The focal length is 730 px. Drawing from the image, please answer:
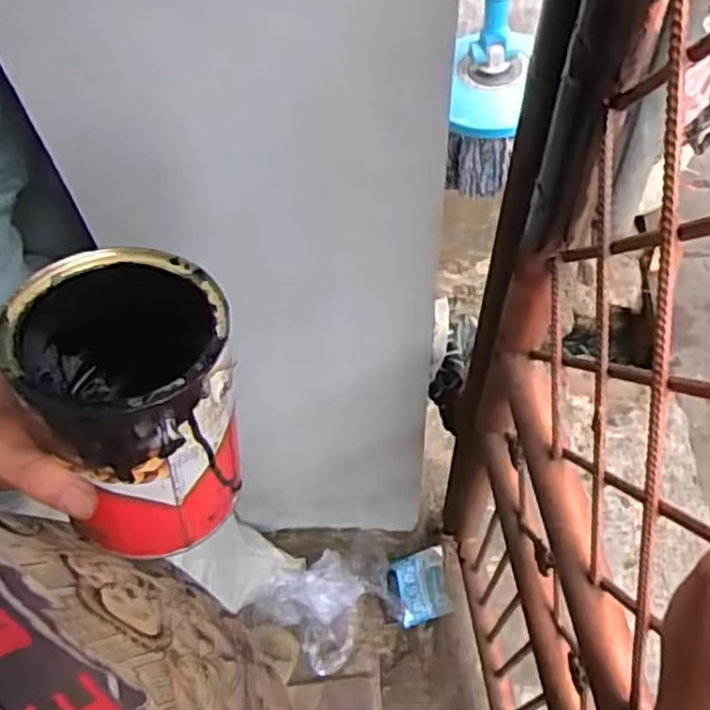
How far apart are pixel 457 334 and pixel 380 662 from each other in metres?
0.683

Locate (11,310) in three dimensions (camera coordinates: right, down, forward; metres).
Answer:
(-0.156, -0.020, 0.333)

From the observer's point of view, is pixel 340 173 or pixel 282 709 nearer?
pixel 282 709

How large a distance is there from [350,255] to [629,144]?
132.2 cm

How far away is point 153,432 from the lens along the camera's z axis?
12.45 inches

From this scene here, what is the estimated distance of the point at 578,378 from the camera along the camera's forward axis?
5.648ft

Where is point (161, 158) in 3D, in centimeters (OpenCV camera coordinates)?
(-17.2, -17.5, 65.1)

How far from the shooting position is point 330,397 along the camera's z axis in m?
0.980

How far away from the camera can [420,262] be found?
2.405ft

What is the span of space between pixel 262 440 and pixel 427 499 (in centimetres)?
56.6

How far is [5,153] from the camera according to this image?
2.308ft

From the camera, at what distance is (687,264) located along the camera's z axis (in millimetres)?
2067

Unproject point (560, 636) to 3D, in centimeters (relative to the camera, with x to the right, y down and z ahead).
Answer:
(22.5, 30.8, 79.4)

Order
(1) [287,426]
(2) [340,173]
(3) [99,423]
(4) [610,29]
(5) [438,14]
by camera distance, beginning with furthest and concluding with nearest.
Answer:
1. (1) [287,426]
2. (2) [340,173]
3. (5) [438,14]
4. (4) [610,29]
5. (3) [99,423]

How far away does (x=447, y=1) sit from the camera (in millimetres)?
547

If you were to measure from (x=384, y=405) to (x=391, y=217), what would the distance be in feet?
1.191

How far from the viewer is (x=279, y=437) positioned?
1.076 m

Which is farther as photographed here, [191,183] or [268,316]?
[268,316]

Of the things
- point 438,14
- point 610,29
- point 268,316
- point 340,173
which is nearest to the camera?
point 610,29

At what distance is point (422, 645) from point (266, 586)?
0.319 metres

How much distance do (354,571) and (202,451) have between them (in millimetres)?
1061

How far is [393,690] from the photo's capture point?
1.346m

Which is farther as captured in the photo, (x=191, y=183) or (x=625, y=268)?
(x=625, y=268)
